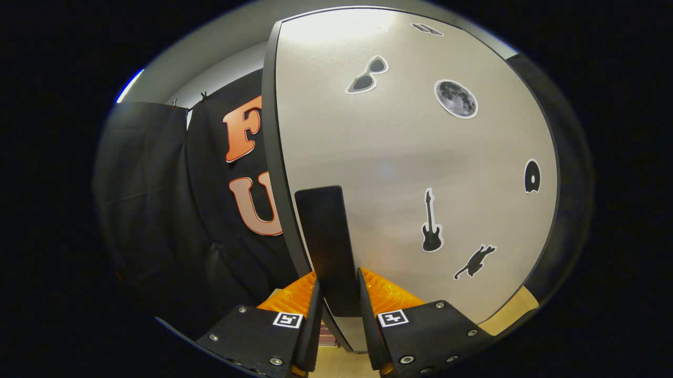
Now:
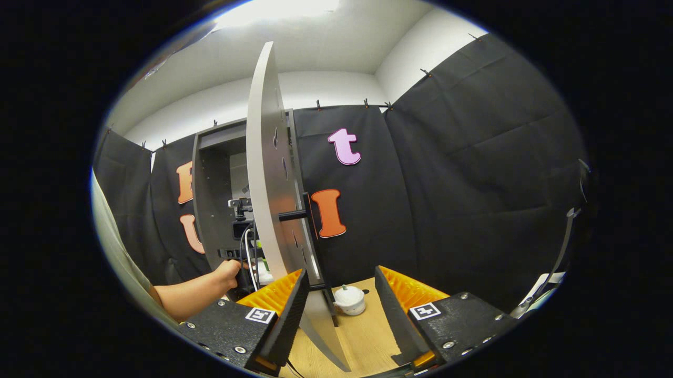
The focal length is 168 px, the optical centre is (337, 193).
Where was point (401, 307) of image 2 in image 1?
on the gripper
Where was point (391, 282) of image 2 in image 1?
on the gripper
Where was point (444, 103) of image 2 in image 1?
out of view
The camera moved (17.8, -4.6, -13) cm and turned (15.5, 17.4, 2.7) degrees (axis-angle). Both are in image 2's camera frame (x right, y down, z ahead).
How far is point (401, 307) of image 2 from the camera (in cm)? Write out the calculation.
Match in image 1: it moves with the camera, so can't triangulate
Depth by eye ≈ 7.5 cm
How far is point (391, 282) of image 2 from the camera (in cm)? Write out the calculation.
Match in image 1: it moves with the camera, so can't triangulate
Depth by eye ≈ 11.0 cm
